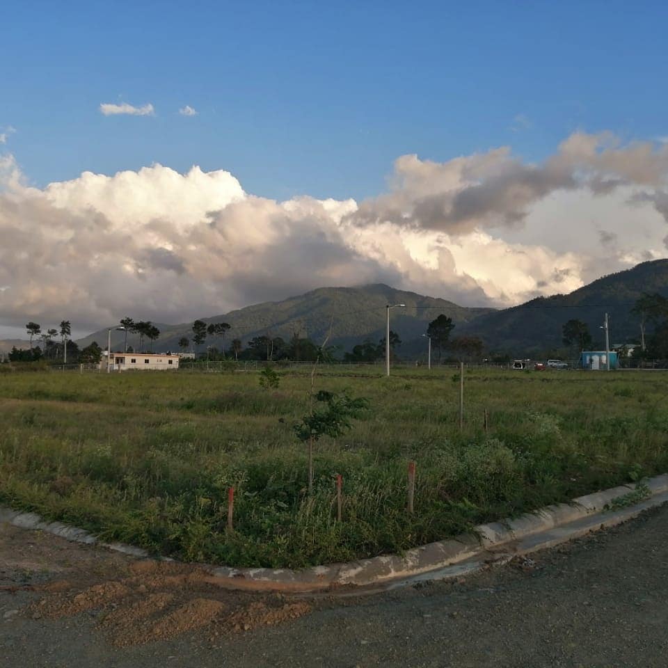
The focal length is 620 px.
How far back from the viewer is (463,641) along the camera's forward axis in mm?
4414

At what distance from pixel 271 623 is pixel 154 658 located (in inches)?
35.9

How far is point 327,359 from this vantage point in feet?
25.5

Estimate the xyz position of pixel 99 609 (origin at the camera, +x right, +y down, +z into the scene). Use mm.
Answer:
(-1844, 2167, 4879)

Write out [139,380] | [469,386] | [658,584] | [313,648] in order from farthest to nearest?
[139,380], [469,386], [658,584], [313,648]

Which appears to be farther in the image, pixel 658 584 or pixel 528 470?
pixel 528 470

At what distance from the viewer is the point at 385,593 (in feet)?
18.0

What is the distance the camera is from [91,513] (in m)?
7.20

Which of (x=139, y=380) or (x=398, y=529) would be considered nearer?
(x=398, y=529)

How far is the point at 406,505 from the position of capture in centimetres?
730

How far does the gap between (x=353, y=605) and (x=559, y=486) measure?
15.7 ft

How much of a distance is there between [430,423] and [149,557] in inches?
414

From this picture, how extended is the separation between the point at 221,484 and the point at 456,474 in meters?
3.18

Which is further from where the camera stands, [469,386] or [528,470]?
[469,386]

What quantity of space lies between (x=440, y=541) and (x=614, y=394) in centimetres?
2450

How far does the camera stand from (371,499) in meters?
7.26

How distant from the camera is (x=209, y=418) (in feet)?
60.4

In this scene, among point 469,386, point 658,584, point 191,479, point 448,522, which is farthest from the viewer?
point 469,386

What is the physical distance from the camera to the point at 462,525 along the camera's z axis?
6887 millimetres

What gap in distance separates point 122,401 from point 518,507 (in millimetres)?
20707

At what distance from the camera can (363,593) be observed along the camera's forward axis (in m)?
5.50

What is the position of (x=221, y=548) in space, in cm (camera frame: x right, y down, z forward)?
(-108, 206, 596)

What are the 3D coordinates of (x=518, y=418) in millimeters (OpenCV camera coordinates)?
(4833, 2220, 16312)
